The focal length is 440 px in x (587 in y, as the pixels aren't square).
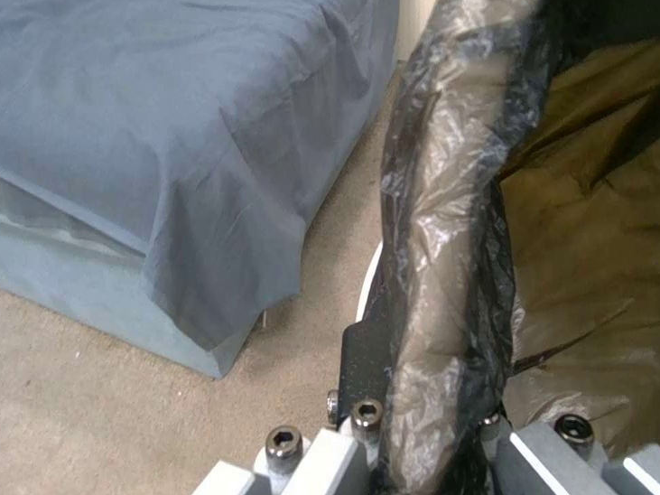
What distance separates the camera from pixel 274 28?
55.0cm

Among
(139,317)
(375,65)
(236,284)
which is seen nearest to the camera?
(236,284)

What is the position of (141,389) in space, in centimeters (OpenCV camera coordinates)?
(-25.7, 14.7, 62.1)

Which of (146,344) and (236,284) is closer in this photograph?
(236,284)

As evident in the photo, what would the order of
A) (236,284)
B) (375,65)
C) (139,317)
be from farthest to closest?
(375,65), (139,317), (236,284)

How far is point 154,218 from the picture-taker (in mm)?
426

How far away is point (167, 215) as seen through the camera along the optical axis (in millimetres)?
416

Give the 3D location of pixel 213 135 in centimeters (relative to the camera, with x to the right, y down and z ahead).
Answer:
(-11.1, -8.1, 44.1)

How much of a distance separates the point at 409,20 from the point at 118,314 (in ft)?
2.56

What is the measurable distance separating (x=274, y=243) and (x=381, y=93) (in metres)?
0.41

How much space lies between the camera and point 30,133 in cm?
45.6

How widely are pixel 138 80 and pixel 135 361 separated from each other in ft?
1.02

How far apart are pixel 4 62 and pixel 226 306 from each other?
13.25 inches

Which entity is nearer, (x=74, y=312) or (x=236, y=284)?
(x=236, y=284)

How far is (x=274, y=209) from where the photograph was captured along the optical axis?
1.647 feet

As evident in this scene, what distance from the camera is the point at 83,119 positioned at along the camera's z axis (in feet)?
1.48

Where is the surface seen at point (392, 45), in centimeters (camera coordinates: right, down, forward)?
(12.2, -29.2, 86.1)

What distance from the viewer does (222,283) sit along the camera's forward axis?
18.71 inches

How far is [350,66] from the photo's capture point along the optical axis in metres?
0.68

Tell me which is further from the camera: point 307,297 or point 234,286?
point 307,297

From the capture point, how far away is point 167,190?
41.4cm

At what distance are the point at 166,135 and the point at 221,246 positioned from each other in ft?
0.30

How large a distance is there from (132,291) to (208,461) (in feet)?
0.59
